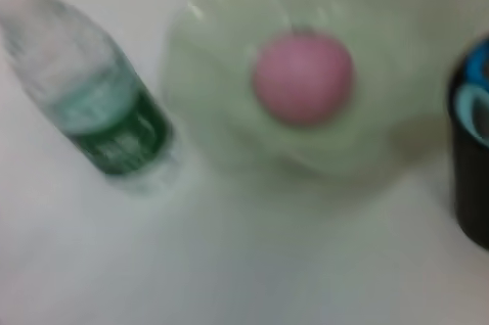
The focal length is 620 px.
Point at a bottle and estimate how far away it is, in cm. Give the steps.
Position in the image: (105, 111)
Endpoints: (37, 107), (114, 41)
Size in pixels = sqrt((114 - 37)^2 + (107 - 41)^2) = 101 px
True size: about 5.8 cm
Distance from the camera = focal length * true size / size in pixels = 620 * 5.8 / 101 = 35.6 cm
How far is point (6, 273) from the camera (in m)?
0.440
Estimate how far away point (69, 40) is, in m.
0.335
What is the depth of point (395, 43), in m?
0.442
